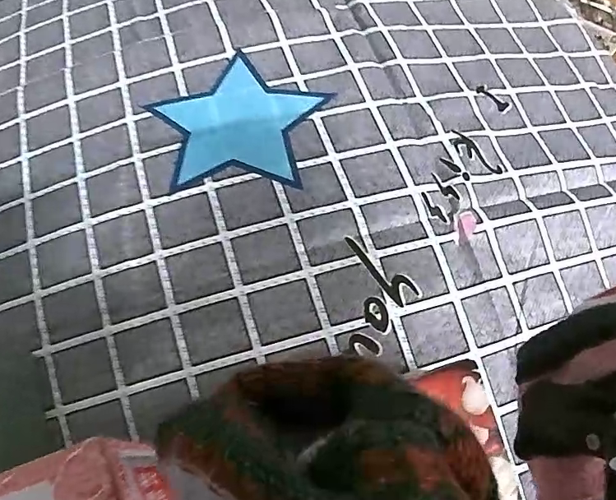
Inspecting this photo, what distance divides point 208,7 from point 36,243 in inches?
9.68

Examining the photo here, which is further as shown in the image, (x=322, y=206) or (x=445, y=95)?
(x=445, y=95)

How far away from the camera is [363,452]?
0.076m

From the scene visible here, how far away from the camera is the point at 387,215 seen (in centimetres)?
33.2

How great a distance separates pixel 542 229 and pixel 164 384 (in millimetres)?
275

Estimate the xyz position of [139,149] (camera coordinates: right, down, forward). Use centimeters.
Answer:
(-11.8, -7.6, 34.5)

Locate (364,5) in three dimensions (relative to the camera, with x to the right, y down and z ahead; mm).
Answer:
(49, -221, 412)

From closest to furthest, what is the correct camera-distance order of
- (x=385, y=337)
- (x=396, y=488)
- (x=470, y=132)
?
(x=396, y=488) → (x=385, y=337) → (x=470, y=132)

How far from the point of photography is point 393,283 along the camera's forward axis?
1.033 feet

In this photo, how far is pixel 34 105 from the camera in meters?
0.357

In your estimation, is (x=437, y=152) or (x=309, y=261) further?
(x=437, y=152)

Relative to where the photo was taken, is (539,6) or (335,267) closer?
(335,267)

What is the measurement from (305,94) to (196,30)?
0.116m

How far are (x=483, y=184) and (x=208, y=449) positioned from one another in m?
0.319

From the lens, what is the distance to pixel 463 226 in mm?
331

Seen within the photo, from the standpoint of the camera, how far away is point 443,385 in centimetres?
22.8

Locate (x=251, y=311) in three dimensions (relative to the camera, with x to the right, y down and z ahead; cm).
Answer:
(-3.4, 3.7, 30.2)

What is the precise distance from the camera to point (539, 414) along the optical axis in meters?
0.144

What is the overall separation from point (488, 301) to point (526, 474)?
0.114m

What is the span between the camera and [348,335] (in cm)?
30.0

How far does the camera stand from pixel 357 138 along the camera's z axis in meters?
0.357

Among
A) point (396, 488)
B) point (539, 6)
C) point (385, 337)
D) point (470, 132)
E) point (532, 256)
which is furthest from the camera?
point (539, 6)
